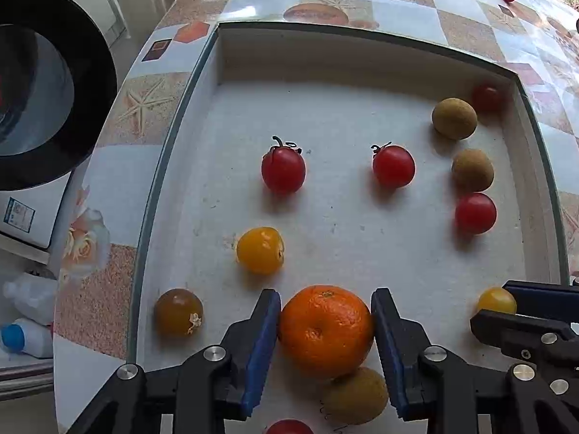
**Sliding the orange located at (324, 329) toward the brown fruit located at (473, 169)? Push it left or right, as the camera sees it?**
Right.

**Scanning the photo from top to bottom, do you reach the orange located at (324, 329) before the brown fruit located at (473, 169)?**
No.

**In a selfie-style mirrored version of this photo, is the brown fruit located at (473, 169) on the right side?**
No.

